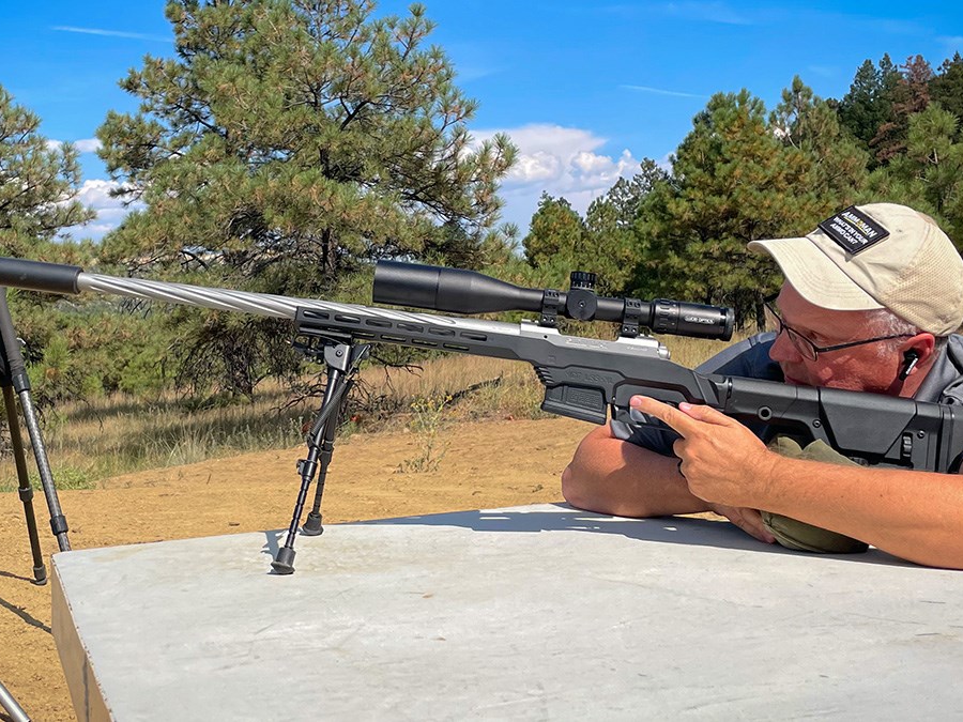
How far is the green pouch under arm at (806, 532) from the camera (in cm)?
235.7
